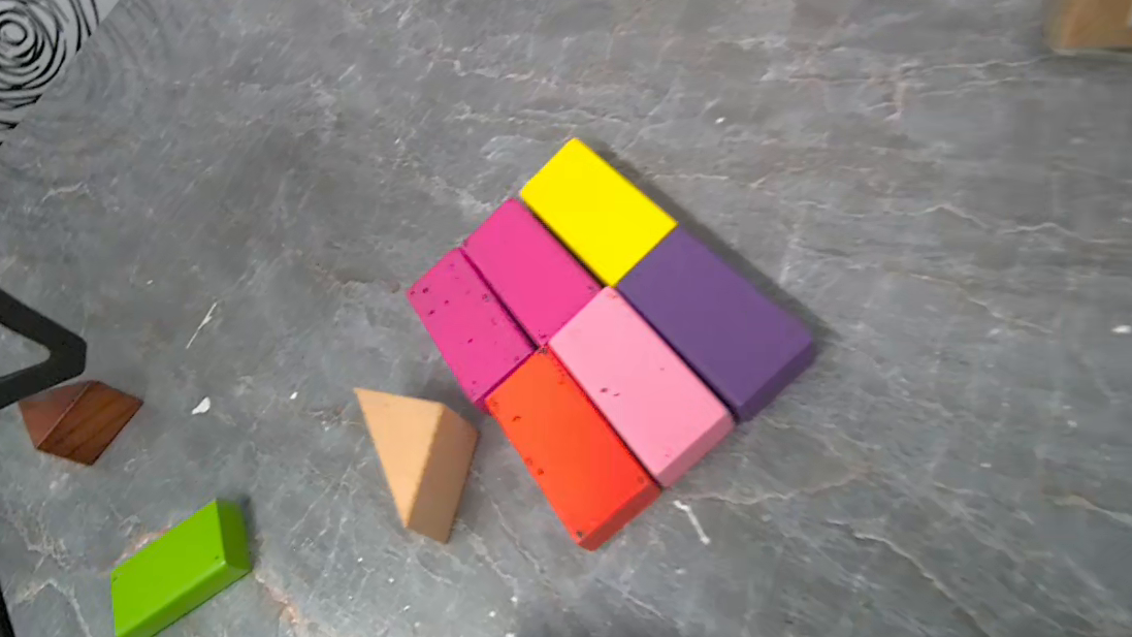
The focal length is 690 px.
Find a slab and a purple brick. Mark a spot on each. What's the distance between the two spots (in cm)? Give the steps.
Slab: at (671, 422), depth ≈ 21.5 cm
Purple brick: at (739, 340), depth ≈ 21.5 cm
Difference in the image plane ≈ 3.2 cm
Depth difference = 21.5 - 21.5 = 0.0 cm
Total distance = √(difference in the image plane² + depth difference²) = √(3.2² + 0.0²) = 3.2 cm
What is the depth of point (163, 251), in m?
0.391
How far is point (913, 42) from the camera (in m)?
0.240
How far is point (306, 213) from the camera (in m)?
0.348
